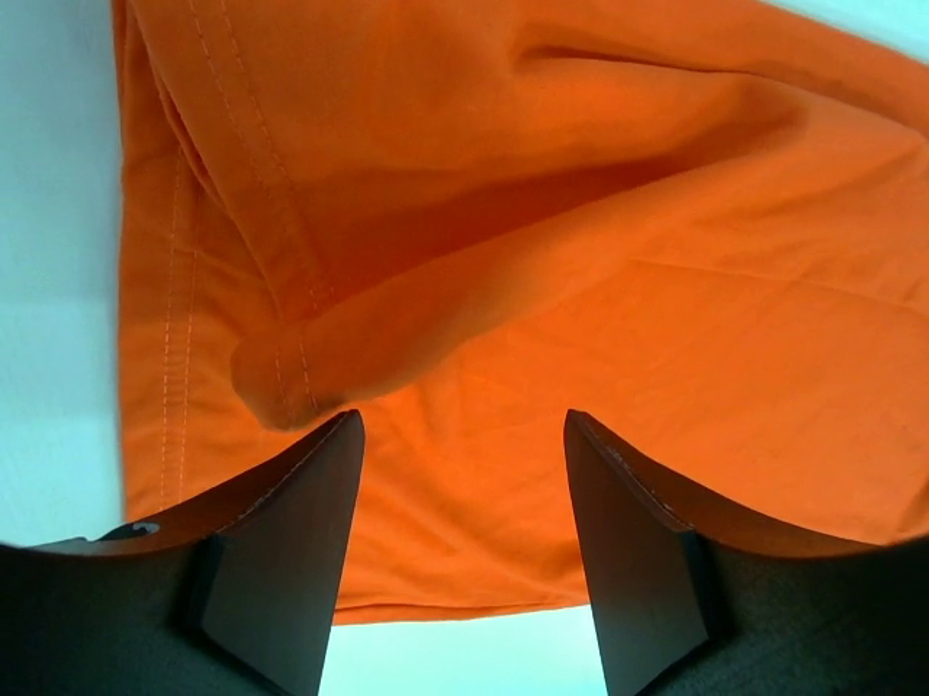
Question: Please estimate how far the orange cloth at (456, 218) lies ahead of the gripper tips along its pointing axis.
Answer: 5.3 cm.

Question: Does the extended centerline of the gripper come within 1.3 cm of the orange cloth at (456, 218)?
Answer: No.

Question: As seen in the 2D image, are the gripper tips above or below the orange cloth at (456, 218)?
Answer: Below.

